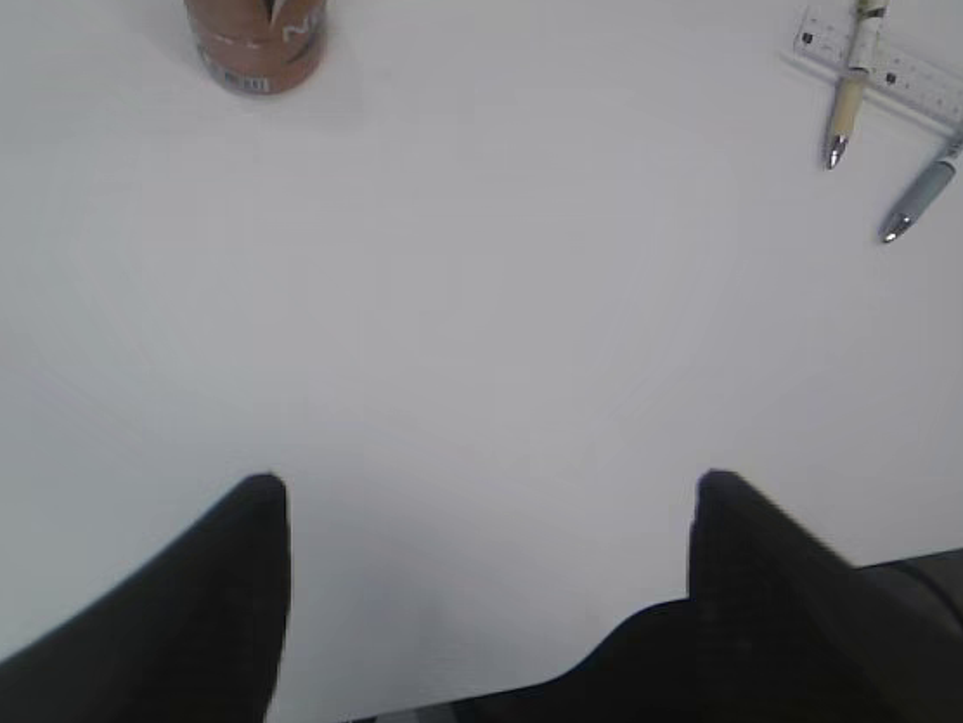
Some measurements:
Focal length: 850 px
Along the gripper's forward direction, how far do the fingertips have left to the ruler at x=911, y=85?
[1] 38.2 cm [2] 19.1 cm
[1] 38.2 cm
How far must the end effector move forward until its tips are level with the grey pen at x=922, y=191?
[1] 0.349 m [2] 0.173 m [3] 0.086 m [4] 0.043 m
[1] 0.349 m
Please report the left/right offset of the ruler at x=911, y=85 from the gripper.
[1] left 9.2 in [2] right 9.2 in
[2] right 9.2 in
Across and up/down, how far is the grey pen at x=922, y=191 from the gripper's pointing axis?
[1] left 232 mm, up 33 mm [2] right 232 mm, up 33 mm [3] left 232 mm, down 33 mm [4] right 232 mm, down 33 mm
[4] right 232 mm, down 33 mm
